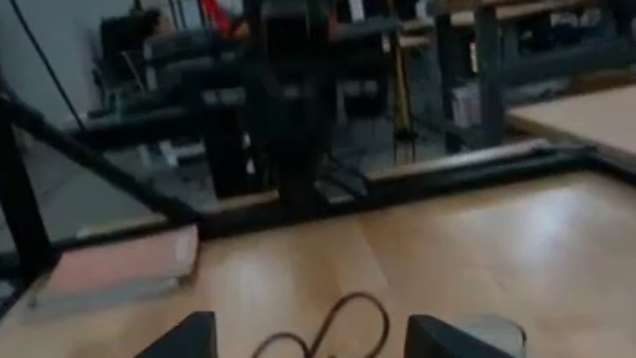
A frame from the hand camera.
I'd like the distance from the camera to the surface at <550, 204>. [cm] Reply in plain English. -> Approximately 65.1 centimetres.
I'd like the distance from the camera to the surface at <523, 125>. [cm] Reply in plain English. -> Approximately 105.0 centimetres.
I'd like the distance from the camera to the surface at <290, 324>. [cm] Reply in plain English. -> Approximately 48.7 centimetres.
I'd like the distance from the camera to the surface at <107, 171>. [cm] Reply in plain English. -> Approximately 73.8 centimetres.
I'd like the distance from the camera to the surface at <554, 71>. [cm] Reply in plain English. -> Approximately 223.7 centimetres.
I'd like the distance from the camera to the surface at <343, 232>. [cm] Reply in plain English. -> Approximately 66.8 centimetres.
